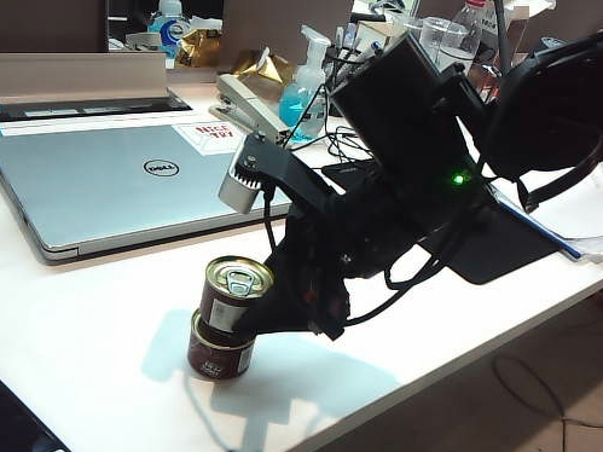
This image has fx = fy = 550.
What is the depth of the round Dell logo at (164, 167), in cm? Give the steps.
Physical size ≈ 3.9 cm
Opposite edges: (144, 167), (178, 167)
Size in the image = 178 − 144 = 34 px
Distance from the camera = focal length × physical size ÷ size in the image = 550 × 3.9 ÷ 34 = 63.1 cm
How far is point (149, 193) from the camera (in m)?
0.597
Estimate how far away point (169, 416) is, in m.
0.401
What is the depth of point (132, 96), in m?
0.868
